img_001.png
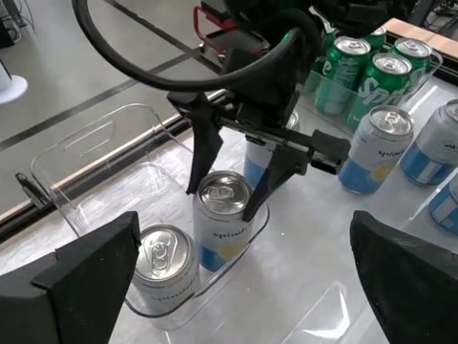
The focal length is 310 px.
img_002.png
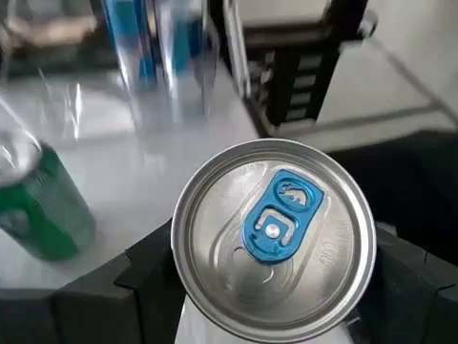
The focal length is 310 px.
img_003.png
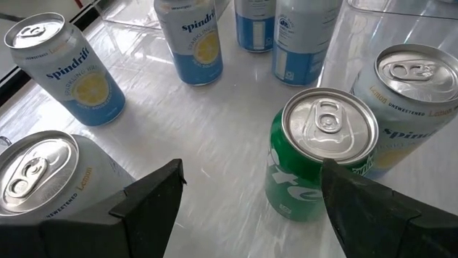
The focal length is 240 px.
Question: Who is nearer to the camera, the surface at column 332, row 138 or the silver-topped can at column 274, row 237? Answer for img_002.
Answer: The silver-topped can at column 274, row 237, by the look of it.

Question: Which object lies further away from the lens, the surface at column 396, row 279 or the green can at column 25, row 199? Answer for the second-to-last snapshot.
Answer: The green can at column 25, row 199 is further.

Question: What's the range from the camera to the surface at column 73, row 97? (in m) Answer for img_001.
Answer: It's roughly 2.02 m from the lens.

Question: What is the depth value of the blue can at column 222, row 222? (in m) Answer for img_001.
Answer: It's roughly 0.29 m from the lens.

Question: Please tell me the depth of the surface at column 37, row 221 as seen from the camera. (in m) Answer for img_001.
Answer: I'd say 0.44 m.

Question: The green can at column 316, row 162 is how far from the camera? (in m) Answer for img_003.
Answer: 0.13 m or so.

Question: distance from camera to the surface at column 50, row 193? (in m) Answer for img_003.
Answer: It's roughly 0.14 m from the lens.

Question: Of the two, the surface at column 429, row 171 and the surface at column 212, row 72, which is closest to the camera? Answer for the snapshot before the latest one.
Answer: The surface at column 212, row 72 is closest.

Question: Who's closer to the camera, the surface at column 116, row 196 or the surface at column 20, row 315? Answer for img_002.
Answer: The nearer one is the surface at column 20, row 315.

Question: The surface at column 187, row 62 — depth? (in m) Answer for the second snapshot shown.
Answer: Roughly 0.39 m.

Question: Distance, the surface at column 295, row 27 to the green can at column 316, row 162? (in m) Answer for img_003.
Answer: They're about 0.17 m apart.

